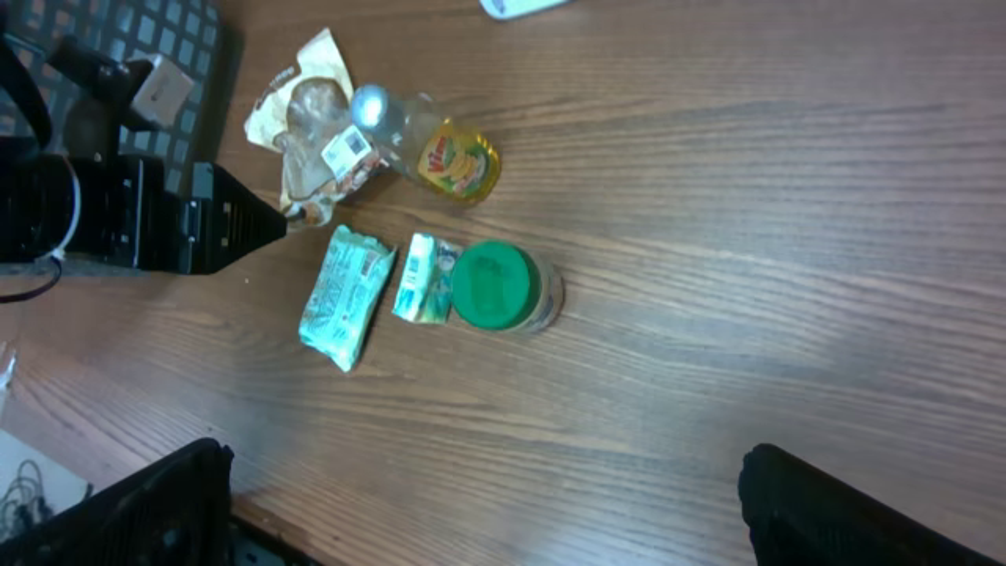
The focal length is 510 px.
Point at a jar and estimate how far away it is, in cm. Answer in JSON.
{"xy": [508, 296], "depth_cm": 36.5}
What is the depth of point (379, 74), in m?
0.550
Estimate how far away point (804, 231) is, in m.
0.365
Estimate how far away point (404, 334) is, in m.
0.498
